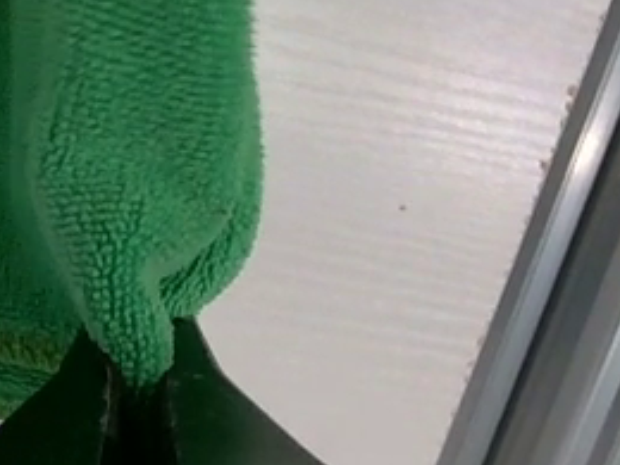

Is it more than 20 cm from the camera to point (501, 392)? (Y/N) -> Y
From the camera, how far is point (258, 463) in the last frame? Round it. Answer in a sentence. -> It's 8 cm away.
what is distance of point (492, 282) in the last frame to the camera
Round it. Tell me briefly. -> About 24 cm from the camera.
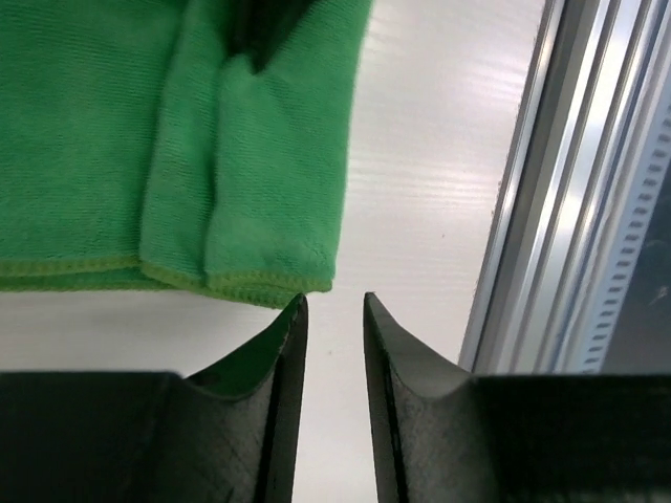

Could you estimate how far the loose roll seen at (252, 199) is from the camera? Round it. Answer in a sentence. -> I'd say 16 cm.
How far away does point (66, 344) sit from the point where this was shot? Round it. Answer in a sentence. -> Its depth is about 17 cm.
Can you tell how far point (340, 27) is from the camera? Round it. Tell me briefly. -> Roughly 16 cm.
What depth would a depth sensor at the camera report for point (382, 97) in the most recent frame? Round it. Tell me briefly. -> Around 20 cm.
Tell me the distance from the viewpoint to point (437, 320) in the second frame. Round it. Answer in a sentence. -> It's 26 cm away.
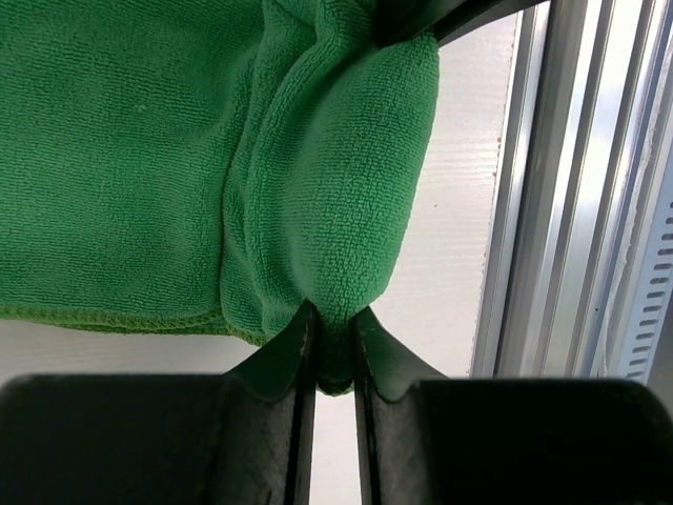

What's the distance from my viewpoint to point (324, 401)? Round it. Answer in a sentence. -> I'd say 23 cm.
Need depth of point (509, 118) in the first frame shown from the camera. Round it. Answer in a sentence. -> The camera is 22 cm from point (509, 118) in the first frame shown.
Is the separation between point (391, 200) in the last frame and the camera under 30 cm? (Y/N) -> Y
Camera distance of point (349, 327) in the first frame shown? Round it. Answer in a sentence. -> The camera is 22 cm from point (349, 327) in the first frame shown.
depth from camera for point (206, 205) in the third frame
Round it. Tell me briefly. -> Approximately 16 cm.
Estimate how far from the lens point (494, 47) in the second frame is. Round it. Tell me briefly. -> Roughly 22 cm.
